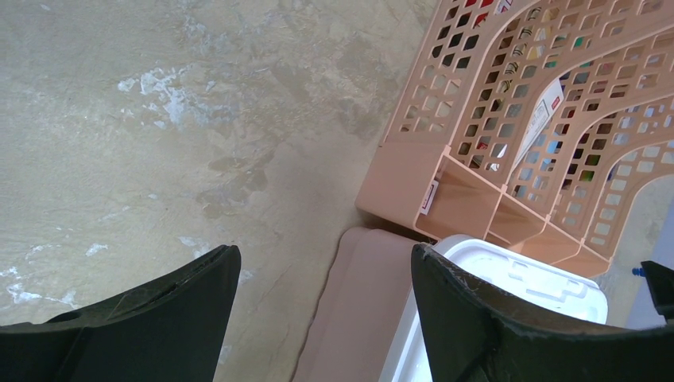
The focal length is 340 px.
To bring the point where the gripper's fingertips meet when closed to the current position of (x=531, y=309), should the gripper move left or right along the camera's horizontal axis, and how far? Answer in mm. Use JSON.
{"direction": "right", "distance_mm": 52}

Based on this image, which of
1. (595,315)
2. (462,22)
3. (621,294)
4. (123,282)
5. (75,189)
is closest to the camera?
(75,189)

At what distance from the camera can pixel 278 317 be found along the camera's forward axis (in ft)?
1.03

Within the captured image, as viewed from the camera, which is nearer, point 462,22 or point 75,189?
point 75,189

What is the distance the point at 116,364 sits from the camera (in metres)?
0.07

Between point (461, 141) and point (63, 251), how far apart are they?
14.07 inches

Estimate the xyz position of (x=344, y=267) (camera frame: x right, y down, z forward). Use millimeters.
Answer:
(2, 66, 309)

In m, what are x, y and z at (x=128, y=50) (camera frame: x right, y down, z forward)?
(-0.145, -0.097, 0.229)

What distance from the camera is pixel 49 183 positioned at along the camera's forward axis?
8.69 inches

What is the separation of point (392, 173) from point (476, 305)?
0.23 m

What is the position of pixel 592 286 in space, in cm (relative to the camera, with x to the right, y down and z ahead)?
(20.2, 7.4, 27.3)

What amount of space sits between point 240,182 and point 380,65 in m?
0.17

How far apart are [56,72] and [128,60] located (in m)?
0.04

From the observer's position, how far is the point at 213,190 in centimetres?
27.0

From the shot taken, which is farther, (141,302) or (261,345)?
(261,345)

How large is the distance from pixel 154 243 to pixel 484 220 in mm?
274

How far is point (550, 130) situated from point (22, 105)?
17.97 inches

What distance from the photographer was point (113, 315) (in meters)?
0.07

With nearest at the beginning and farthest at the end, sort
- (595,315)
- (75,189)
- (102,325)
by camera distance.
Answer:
1. (102,325)
2. (75,189)
3. (595,315)

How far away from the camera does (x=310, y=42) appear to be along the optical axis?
288mm

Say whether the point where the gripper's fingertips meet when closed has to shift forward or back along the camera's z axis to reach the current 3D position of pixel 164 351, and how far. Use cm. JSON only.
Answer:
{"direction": "back", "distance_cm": 6.3}

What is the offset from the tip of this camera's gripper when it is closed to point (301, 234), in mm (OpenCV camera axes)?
(-29, 11, 163)

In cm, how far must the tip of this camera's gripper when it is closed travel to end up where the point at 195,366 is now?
6.5

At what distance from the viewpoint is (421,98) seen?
313mm

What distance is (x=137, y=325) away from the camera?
0.243 feet

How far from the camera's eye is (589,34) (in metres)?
0.29

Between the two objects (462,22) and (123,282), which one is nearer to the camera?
(123,282)
